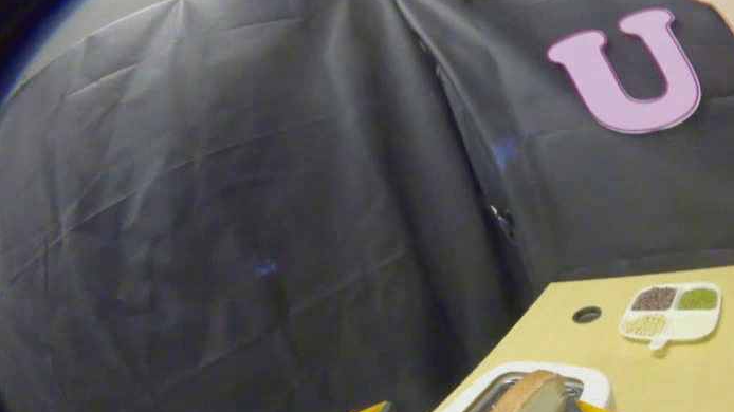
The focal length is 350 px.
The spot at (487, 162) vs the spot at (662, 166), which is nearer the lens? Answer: The spot at (662, 166)
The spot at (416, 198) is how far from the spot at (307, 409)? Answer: Around 623mm
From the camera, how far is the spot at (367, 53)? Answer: Around 923mm
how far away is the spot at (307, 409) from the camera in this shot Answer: Around 597mm
